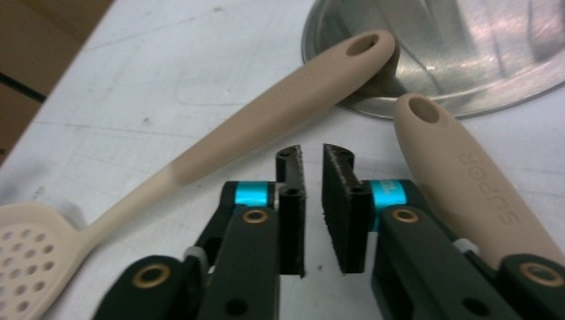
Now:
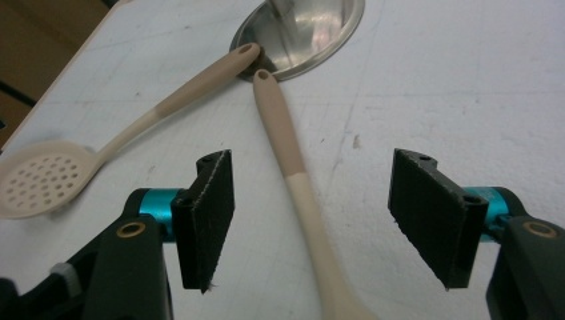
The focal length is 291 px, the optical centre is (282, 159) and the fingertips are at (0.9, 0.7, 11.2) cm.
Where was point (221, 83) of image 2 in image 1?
[309, 116]
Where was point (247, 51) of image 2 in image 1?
[367, 50]
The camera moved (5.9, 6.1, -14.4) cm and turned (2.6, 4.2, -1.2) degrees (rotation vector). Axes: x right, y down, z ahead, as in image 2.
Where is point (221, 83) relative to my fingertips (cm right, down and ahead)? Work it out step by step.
Match in image 1: (309, 116)
Lens distortion: small
With the camera's turn undone = (309, 116) rotated by (-2.6, -4.2, 1.2) degrees = (288, 130)
Shift in x = 288 − 221 = 67 px
Pixels from centre = 288 − 282 = 6 px
Depth = (focal length × move right − pixels from centre × move ahead) ÷ shift = (291 × 5.9 − 6 × (-14.4)) ÷ 67 = (1716.9 − (-86.4)) ÷ 67 = 1803.3 ÷ 67 = 26.9 cm
Right of the camera = (x − centre x) × depth ÷ focal length = (221 − 282) × 26.9 ÷ 291 = -5.6 cm
Down from the camera = (y − centre y) × depth ÷ focal length = (83 − 159) × 26.9 ÷ 291 = -7.0 cm
From the fingertips = (right, down, depth) − fingertips = (-5.6, -7.0, 26.9) − (0.9, 0.7, 11.2) = (-6.5, -7.7, 15.7) cm
Between the fingers? no
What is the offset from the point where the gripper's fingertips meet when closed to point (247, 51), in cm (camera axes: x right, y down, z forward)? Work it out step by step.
Match in image 1: (367, 50)
Lens distortion: small
With the camera's turn undone = (367, 50) rotated by (-2.6, -4.2, 1.2) degrees = (345, 68)
Shift in x = 345 − 247 = 98 px
Pixels from centre = 345 − 282 = 63 px
Depth = (focal length × move right − pixels from centre × move ahead) ÷ shift = (291 × 5.9 − 63 × (-14.4)) ÷ 98 = (1716.9 − (-907.2)) ÷ 98 = 2624.1 ÷ 98 = 26.8 cm
Right of the camera = (x − centre x) × depth ÷ focal length = (247 − 282) × 26.8 ÷ 291 = -3.2 cm
Down from the camera = (y − centre y) × depth ÷ focal length = (51 − 159) × 26.8 ÷ 291 = -9.9 cm
From the fingertips = (right, down, depth) − fingertips = (-3.2, -9.9, 26.8) − (0.9, 0.7, 11.2) = (-4.1, -10.6, 15.6) cm
Between the fingers? no
